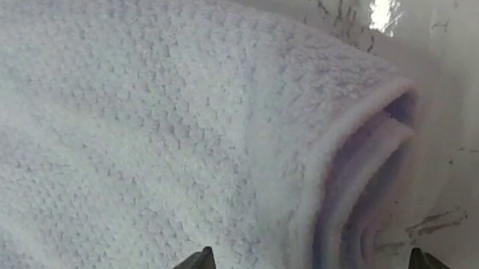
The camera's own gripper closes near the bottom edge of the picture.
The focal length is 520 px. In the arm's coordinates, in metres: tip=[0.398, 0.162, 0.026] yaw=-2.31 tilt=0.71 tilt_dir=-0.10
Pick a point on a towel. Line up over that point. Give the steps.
Towel: at (94, 132)
Where the gripper would land: (311, 267)
Error right in the picture ≈ -0.086 m
Error up in the picture ≈ 0.032 m
Picture right, in the arm's axes = (cos(yaw), sin(yaw)) = (cos(-2.31), sin(-2.31)) = (-0.674, -0.739)
Picture up, in the arm's axes = (-sin(yaw), cos(yaw)) = (0.739, -0.674)
Move = error right * picture right + error up * picture up = -0.086 * (-0.674, -0.739) + 0.032 * (0.739, -0.674) = (0.082, 0.042) m
Goal = tip + move = (0.398, 0.162) + (0.082, 0.042) = (0.480, 0.204) m
Distance to move = sqrt(0.082^2 + 0.042^2) = 0.092 m
Lined up to begin with (within 0.02 m)? 0.092 >= 0.02, so no
